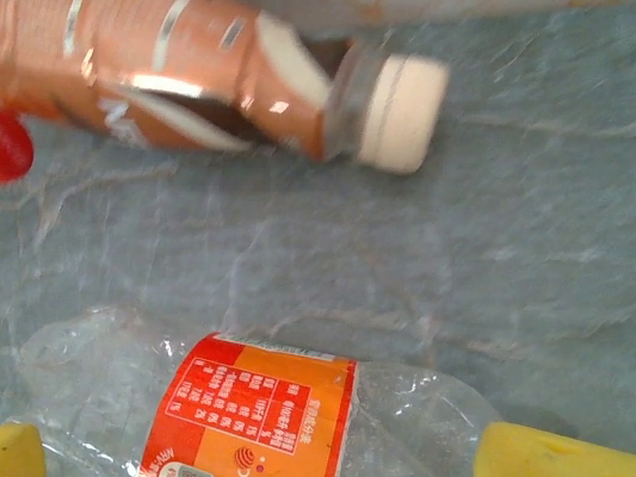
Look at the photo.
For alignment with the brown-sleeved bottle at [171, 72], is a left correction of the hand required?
Yes
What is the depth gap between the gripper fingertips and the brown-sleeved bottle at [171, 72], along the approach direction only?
8.2 centimeters
